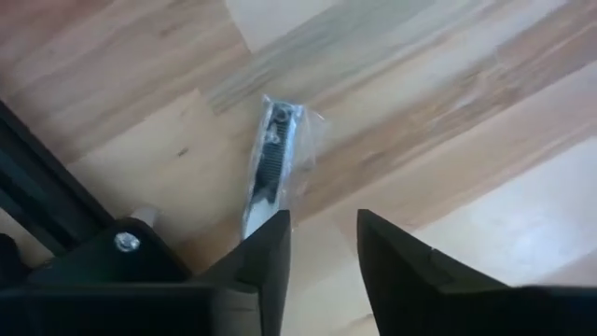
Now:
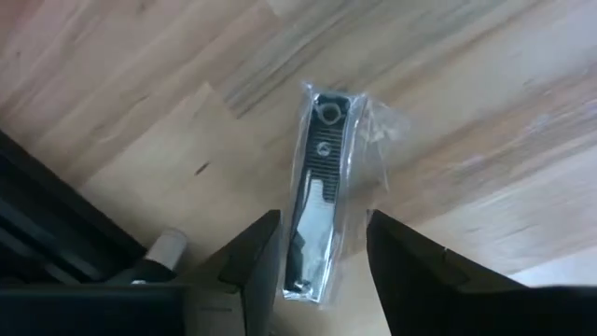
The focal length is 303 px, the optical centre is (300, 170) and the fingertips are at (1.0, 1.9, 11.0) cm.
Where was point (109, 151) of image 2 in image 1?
[107, 135]
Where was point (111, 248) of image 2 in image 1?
[91, 215]
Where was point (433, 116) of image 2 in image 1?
[349, 119]
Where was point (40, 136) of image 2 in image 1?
[48, 118]
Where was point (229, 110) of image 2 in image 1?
[211, 109]
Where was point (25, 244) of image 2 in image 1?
[22, 207]
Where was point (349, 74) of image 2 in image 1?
[295, 91]
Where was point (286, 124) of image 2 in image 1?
[250, 122]
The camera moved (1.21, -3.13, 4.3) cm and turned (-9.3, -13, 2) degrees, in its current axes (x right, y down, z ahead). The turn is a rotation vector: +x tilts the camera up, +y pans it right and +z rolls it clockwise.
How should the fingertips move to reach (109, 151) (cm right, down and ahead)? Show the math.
Same point in image 1: (107, 135)
Lens distortion: small
With the camera's turn undone = (107, 135) rotated by (9.3, 13, -2) degrees = (187, 95)
Disparity in x = 187 − 109 = 78 px
Pixels from centre = 187 − 300 = -113 px
Depth = (focal length × move right − pixels from centre × move ahead) ÷ disparity = (303 × 1.21 − (-113) × 4.3) ÷ 78 = (366.63 − (-485.9)) ÷ 78 = 852.53 ÷ 78 = 10.9 cm
Right of the camera = (x − centre x) × depth ÷ focal length = (109 − 300) × 10.9 ÷ 303 = -6.9 cm
Down from the camera = (y − centre y) × depth ÷ focal length = (151 − 170) × 10.9 ÷ 303 = -0.7 cm
From the fingertips = (right, down, depth) − fingertips = (-6.9, -0.7, 10.9) − (1.0, 1.9, 11.0) = (-7.9, -2.6, -0.1) cm
Would closing now pinch that exact spot? no
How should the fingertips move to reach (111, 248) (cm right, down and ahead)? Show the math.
Same point in image 1: (91, 215)
Lens distortion: small
With the camera's turn undone = (91, 215) rotated by (9.3, 13, -2) degrees = (182, 168)
Disparity in y = 168 − 248 = -80 px
Pixels from centre = 168 − 170 = -2 px
Depth = (focal length × move down − pixels from centre × move ahead) ÷ disparity = (303 × (-3.13) − (-2) × 4.3) ÷ (-80) = (-948.39 − (-8.6)) ÷ (-80) = -939.79 ÷ (-80) = 11.7 cm
Right of the camera = (x − centre x) × depth ÷ focal length = (111 − 300) × 11.7 ÷ 303 = -7.3 cm
Down from the camera = (y − centre y) × depth ÷ focal length = (248 − 170) × 11.7 ÷ 303 = 3.0 cm
From the fingertips = (right, down, depth) − fingertips = (-7.3, 3.0, 11.7) − (1.0, 1.9, 11.0) = (-8.3, 1.1, 0.7) cm
Would closing now pinch that exact spot? no
